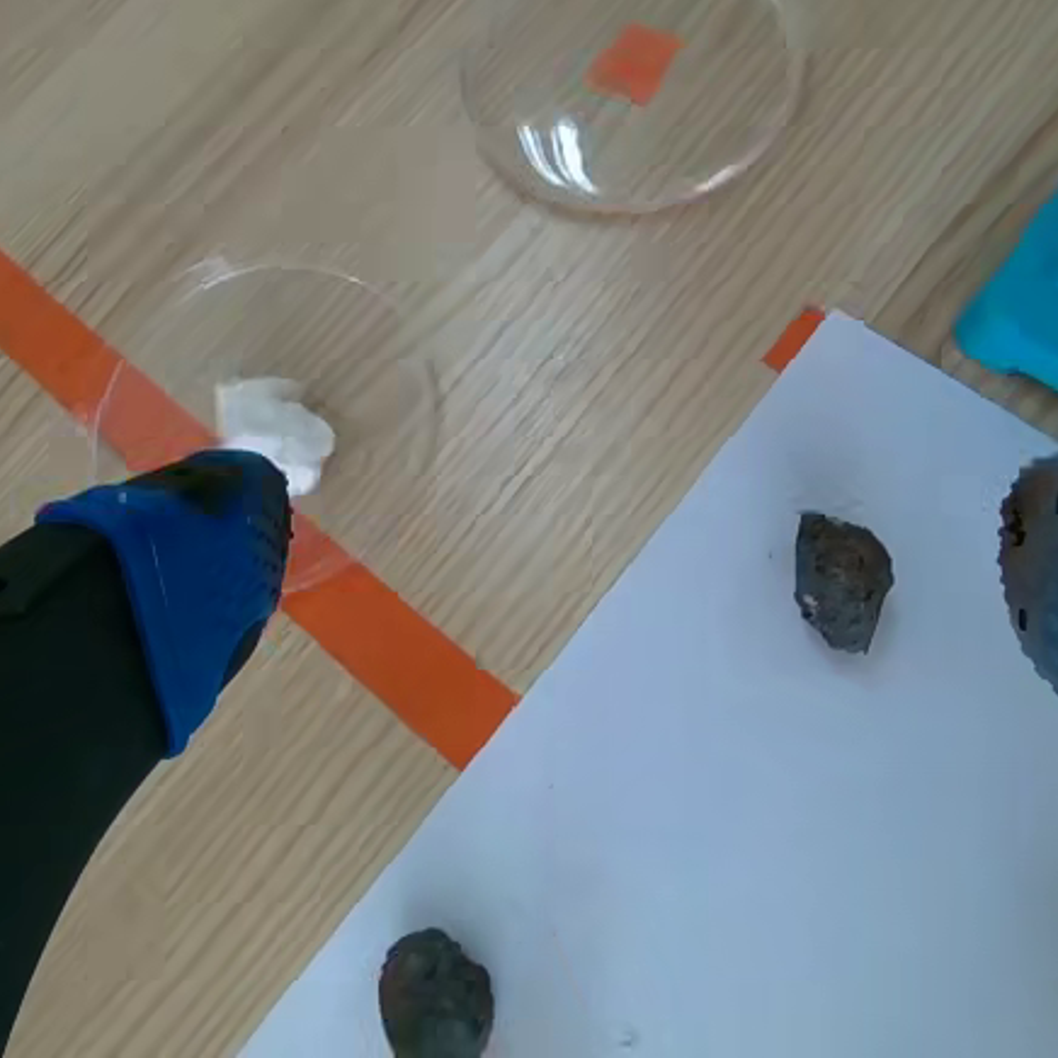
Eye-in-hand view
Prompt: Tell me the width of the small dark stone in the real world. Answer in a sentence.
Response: From the image, the width of the small dark stone is estimated at 0.7 inches.

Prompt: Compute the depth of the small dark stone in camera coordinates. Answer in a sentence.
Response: Relative to the camera, the small dark stone sits at a depth of 7.4 inches.

